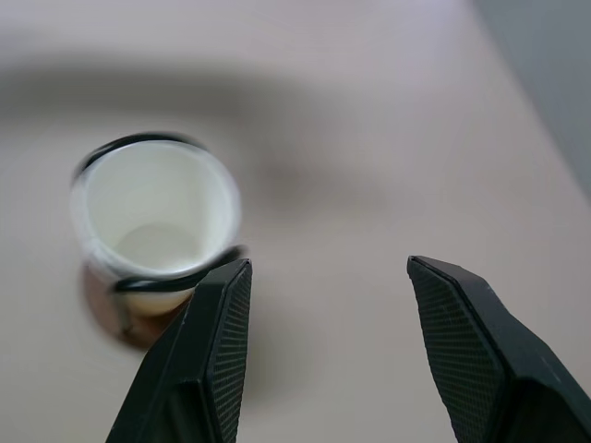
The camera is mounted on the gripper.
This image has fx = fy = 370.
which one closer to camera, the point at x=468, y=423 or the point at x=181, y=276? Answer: The point at x=468, y=423 is the nearer one.
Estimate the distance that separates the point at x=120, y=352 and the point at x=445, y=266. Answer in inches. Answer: 9.1 in or so.
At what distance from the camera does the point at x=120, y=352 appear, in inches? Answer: About 9.6 in from the camera.
